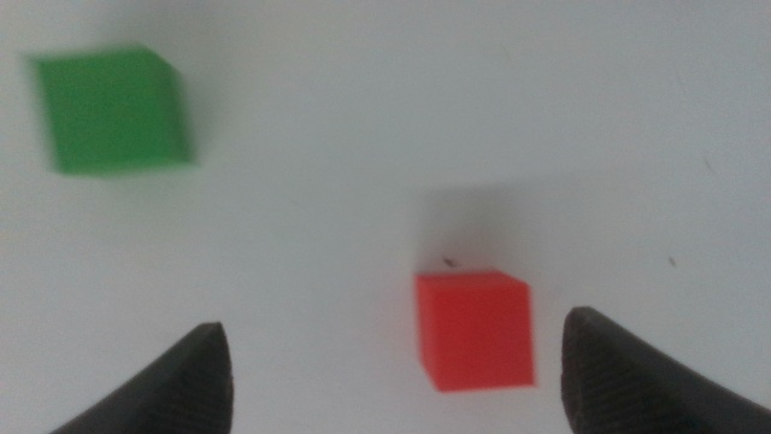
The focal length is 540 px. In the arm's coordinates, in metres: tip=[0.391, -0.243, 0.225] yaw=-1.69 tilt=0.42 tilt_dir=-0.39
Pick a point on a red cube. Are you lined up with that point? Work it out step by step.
Red cube: at (475, 303)
Where the gripper would land: (359, 281)
Offset right in the picture ~ 0.046 m
Offset up in the picture ~ -0.007 m
Picture right, in the arm's axes = (cos(yaw), sin(yaw)) = (cos(-1.69), sin(-1.69)) = (-0.119, -0.993)
Picture up, in the arm's axes = (-sin(yaw), cos(yaw)) = (0.993, -0.119)
Move = offset right * picture right + offset up * picture up = 0.046 * (-0.119, -0.993) + (-0.007) * (0.993, -0.119) = (-0.012, -0.045) m
Goal = tip + move = (0.391, -0.243) + (-0.012, -0.045) = (0.379, -0.288) m
Distance to move = sqrt((-0.012)**2 + (-0.045)**2) = 0.047 m
Lined up (within 0.02 m)? 0.047 >= 0.02, so no
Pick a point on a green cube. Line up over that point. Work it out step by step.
Green cube: at (111, 89)
Where the gripper would land: (359, 281)
Offset right in the picture ~ -0.104 m
Offset up in the picture ~ 0.091 m
Picture right, in the arm's axes = (cos(yaw), sin(yaw)) = (cos(-1.69), sin(-1.69)) = (-0.119, -0.993)
Picture up, in the arm's axes = (-sin(yaw), cos(yaw)) = (0.993, -0.119)
Move = offset right * picture right + offset up * picture up = -0.104 * (-0.119, -0.993) + 0.091 * (0.993, -0.119) = (0.103, 0.092) m
Goal = tip + move = (0.391, -0.243) + (0.103, 0.092) = (0.494, -0.151) m
Distance to move = sqrt(0.103**2 + 0.092**2) = 0.138 m
Lined up already (within 0.02 m)? 0.138 >= 0.02, so no
